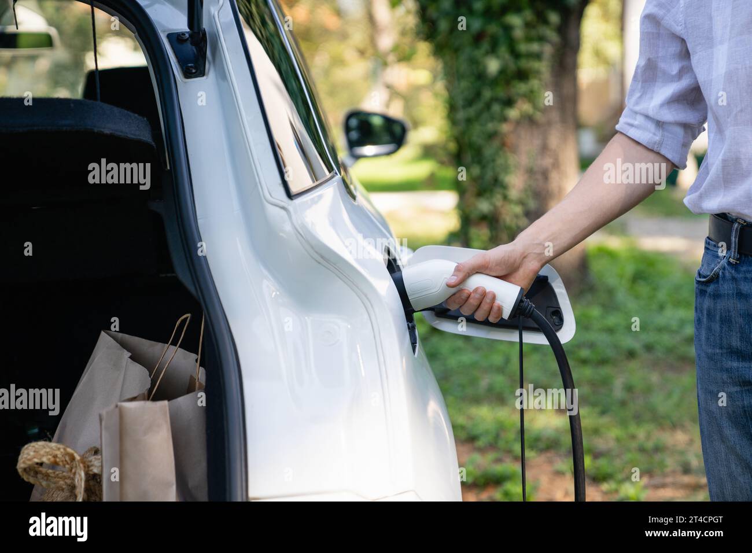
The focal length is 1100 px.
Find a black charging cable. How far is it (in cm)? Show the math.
Location: (569, 390)
Edges: (529, 299), (575, 500)
Size in the image = √((575 − 529)² + (500 − 299)²) = 206 px
True size ≈ 30.8 cm
Depth = focal length × true size ÷ size in the image = 1100 × 30.8 ÷ 206 = 164.5 cm
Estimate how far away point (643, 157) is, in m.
1.713
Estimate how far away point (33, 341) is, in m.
1.897
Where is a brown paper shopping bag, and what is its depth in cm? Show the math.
Location: (142, 418)
Edges: (119, 332), (161, 497)
Size in the image = √((161 − 119)² + (497 − 332)²) = 170 px
True size ≈ 22.8 cm
Depth = focal length × true size ÷ size in the image = 1100 × 22.8 ÷ 170 = 147.5 cm
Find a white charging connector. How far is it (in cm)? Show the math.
Location: (438, 290)
Edges: (403, 280), (522, 295)
Size in the image = √((522 − 403)² + (295 − 280)²) = 120 px
True size ≈ 17.3 cm
Depth = focal length × true size ÷ size in the image = 1100 × 17.3 ÷ 120 = 158.6 cm
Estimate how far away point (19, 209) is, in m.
1.707
